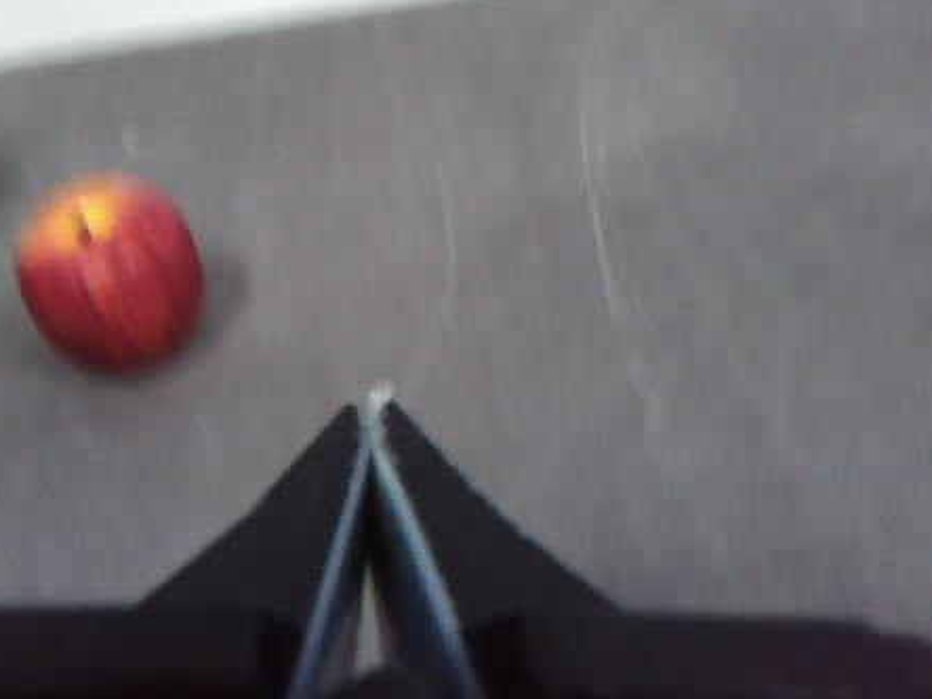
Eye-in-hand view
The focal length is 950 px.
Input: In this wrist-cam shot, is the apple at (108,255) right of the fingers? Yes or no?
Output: no
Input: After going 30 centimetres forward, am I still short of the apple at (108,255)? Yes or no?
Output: no
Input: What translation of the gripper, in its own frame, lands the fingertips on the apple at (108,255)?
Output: left: 10.4 centimetres, down: 6.7 centimetres and forward: 23.0 centimetres
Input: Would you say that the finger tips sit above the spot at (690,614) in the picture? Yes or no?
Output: yes
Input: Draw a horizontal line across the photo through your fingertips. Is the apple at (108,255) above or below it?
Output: above
